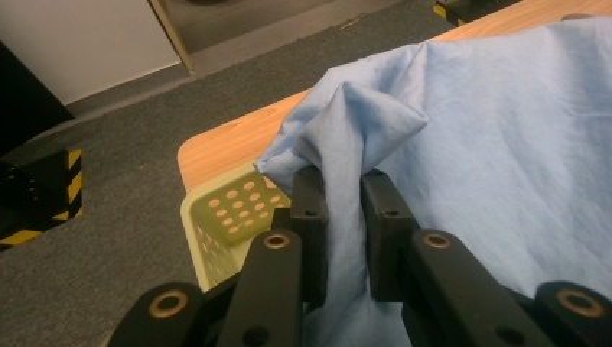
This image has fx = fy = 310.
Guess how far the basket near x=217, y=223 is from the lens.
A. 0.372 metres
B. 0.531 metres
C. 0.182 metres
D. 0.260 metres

D.

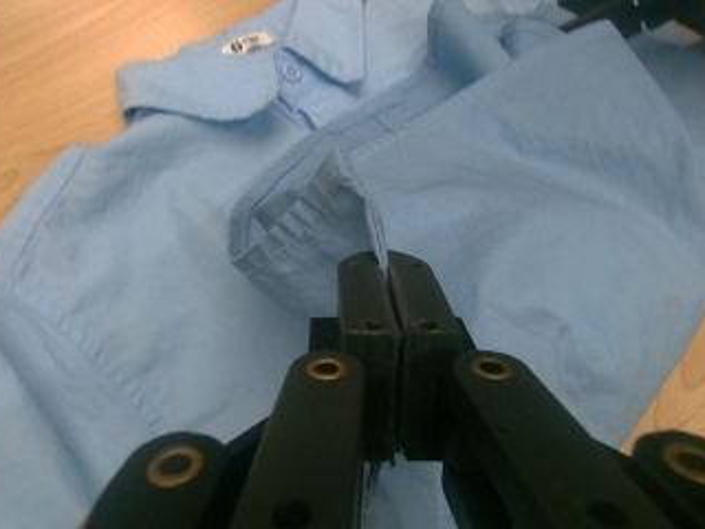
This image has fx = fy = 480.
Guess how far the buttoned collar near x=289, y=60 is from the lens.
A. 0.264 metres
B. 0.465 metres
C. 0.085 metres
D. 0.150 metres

A.

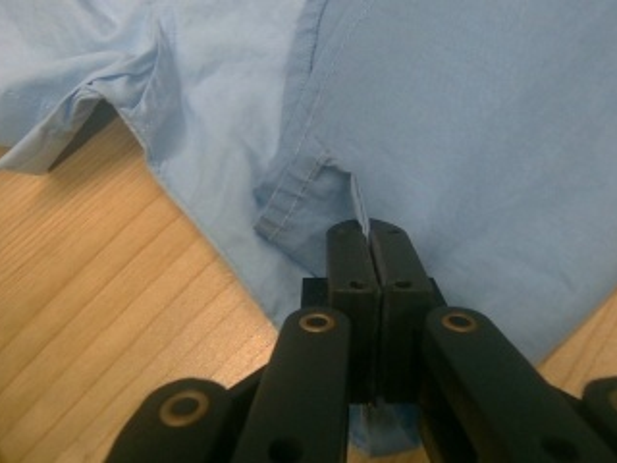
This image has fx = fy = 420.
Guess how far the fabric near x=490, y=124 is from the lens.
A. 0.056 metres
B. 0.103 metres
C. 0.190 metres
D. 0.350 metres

B.

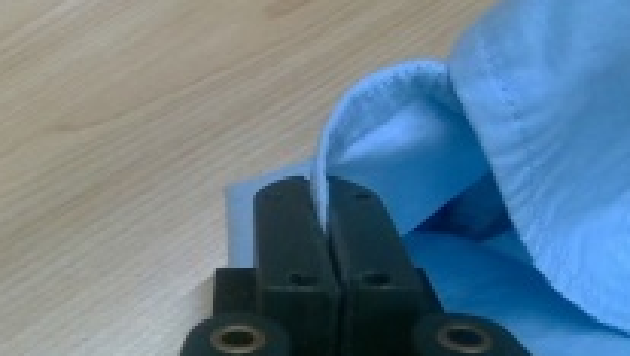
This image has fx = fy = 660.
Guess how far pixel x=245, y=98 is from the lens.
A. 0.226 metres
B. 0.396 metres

A.

